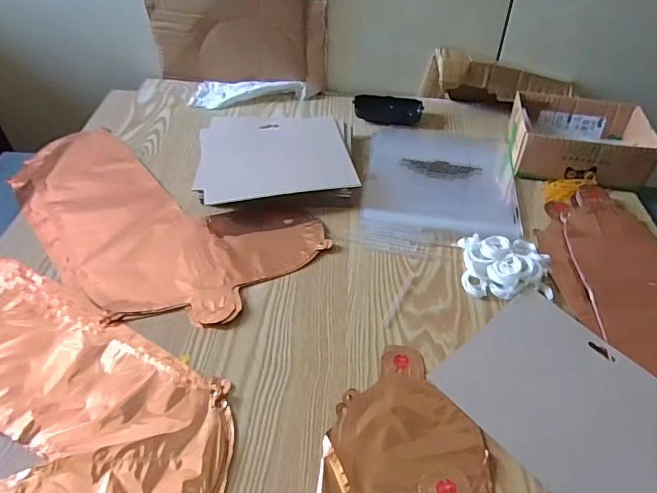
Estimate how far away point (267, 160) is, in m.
0.638
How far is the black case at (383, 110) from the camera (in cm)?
79.1
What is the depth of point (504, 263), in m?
0.530
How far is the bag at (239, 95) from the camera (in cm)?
78.7
